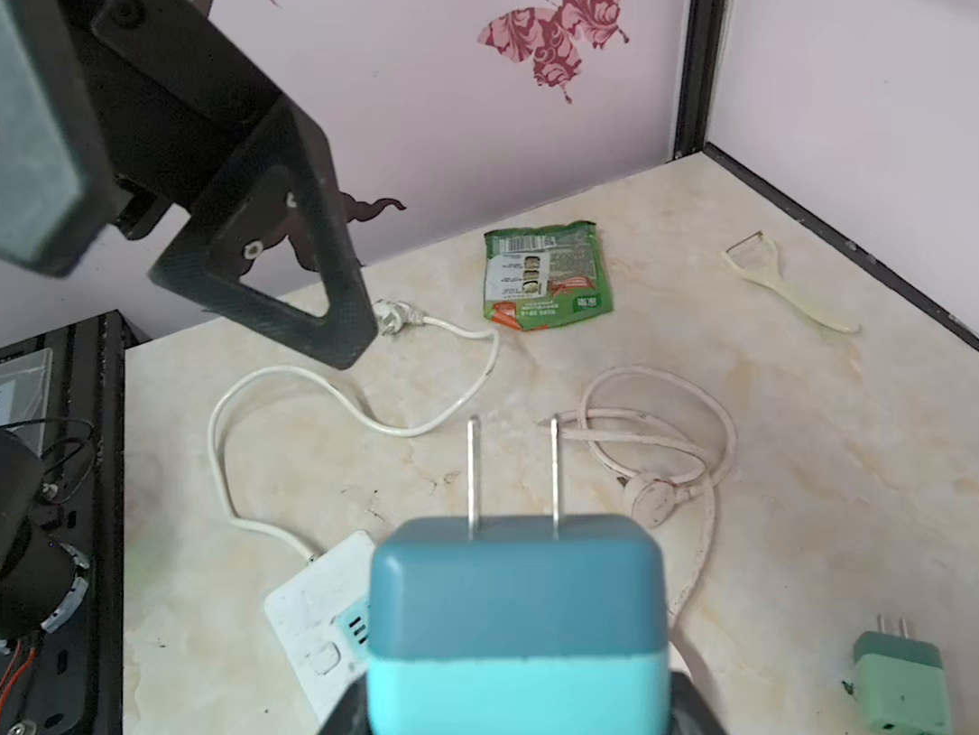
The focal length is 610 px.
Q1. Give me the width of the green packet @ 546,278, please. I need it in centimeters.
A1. The green packet @ 546,278: about 12.6 cm.

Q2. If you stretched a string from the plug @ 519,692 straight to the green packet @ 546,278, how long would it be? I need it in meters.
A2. approx 0.560 m

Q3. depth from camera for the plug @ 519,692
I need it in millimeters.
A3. 78 mm.

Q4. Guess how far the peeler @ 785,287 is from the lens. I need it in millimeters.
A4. Close to 594 mm.

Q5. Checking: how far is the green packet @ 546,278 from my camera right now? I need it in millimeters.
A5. The depth is 624 mm.

